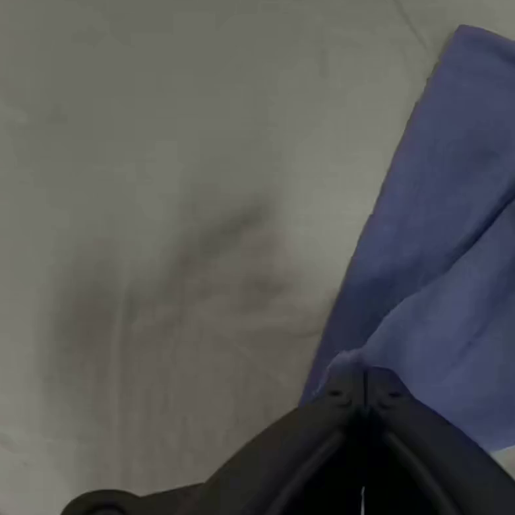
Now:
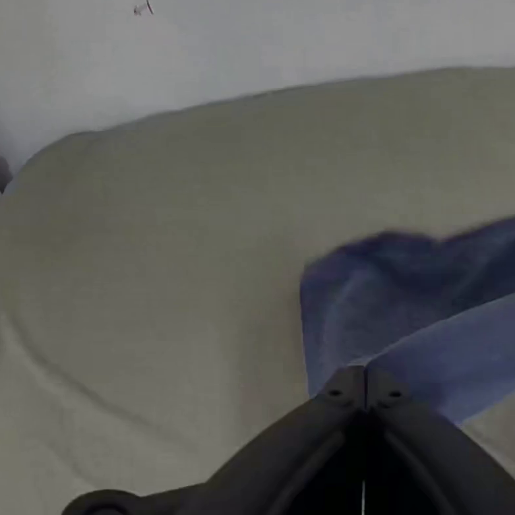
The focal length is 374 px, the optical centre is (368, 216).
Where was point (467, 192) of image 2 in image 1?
out of view
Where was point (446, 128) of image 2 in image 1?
out of view
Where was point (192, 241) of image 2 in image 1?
out of view
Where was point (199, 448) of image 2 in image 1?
[116, 26]
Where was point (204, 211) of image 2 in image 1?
out of view
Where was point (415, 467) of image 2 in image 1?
on the gripper
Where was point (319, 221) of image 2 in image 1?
out of view
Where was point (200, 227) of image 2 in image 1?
out of view
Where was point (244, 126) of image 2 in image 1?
out of view
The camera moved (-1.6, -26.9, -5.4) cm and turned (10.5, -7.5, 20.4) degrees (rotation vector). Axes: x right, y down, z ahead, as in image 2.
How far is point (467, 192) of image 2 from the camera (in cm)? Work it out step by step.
In image 1: out of view, so can't triangulate
Estimated depth ≈ 56.9 cm
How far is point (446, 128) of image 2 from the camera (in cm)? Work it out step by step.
In image 1: out of view, so can't triangulate
Estimated depth ≈ 70.0 cm
